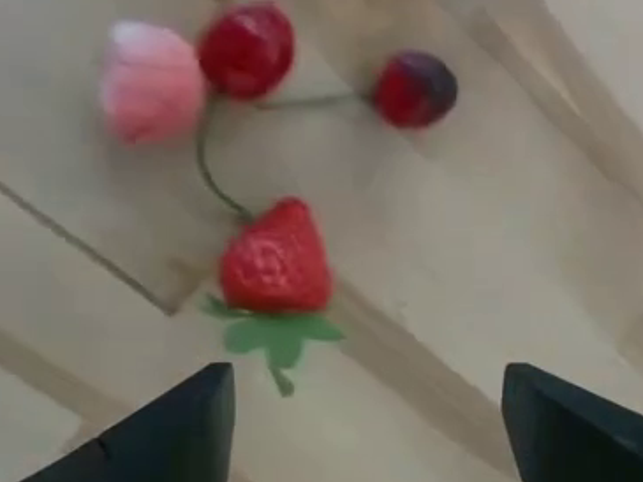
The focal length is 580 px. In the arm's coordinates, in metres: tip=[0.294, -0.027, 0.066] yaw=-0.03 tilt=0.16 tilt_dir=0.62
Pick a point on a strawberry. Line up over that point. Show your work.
Strawberry: at (275, 259)
Where the gripper would land: (334, 287)
Offset right in the picture ≈ -0.018 m
Offset up in the picture ≈ 0.013 m
Picture right, in the arm's axes = (cos(yaw), sin(yaw)) = (cos(-0.03), sin(-0.03)) = (1.000, -0.030)
Picture up, in the arm's axes = (-sin(yaw), cos(yaw)) = (0.030, 1.000)
Move = offset right · picture right + offset up · picture up = -0.018 · (1.000, -0.030) + 0.013 · (0.030, 1.000) = (-0.018, 0.014) m
Goal = tip + move = (0.294, -0.027) + (-0.018, 0.014) = (0.276, -0.013) m
Length of the move = √((-0.018)² + 0.014²) = 0.023 m
Lined up before the move (within 0.02 m)? 0.023 ≥ 0.02, so no
